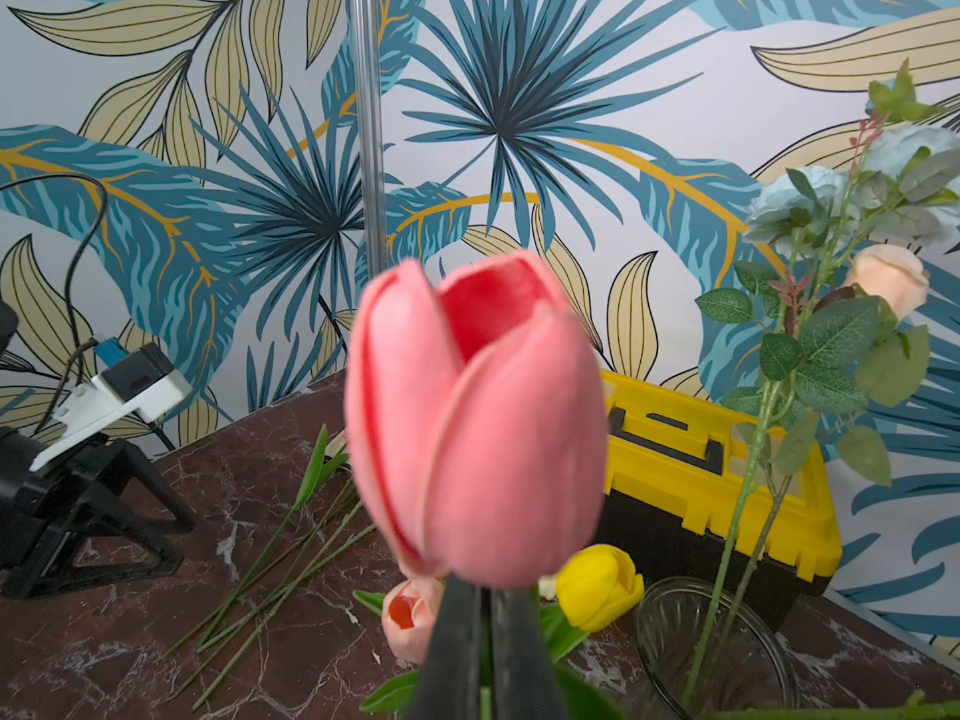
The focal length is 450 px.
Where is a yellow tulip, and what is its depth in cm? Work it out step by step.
Pixel: (597, 582)
Endpoints: (562, 609), (632, 562)
Apparent size = √((632 - 562)² + (609 - 562)²) = 84 px
Actual size ≈ 4.4 cm
Depth = focal length · actual size / apparent size = 450 · 4.4 / 84 = 23.6 cm
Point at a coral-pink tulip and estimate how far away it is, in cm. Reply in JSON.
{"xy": [411, 605], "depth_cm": 20.7}
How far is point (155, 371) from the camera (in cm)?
31.9
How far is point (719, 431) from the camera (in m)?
0.552
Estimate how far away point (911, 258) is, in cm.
29.1
